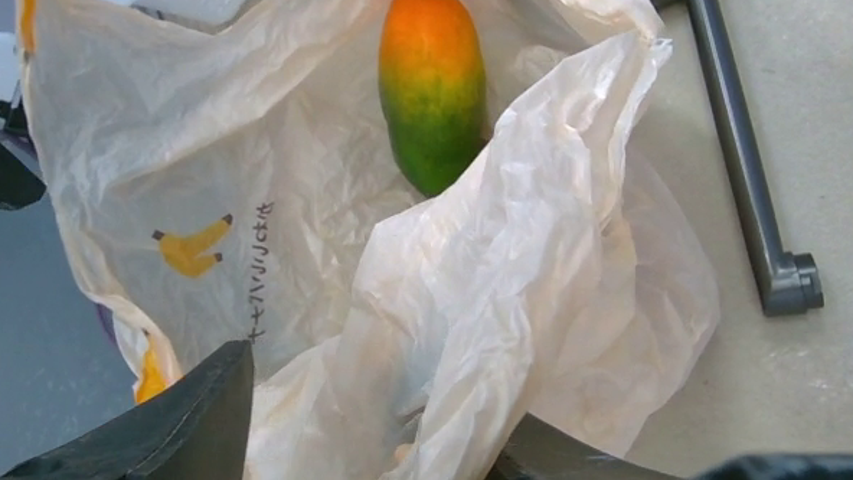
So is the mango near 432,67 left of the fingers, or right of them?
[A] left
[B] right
[B]
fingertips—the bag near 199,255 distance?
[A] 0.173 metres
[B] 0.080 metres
[A]
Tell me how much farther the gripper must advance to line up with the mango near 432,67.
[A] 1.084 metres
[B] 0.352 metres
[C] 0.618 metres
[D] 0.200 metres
[D]
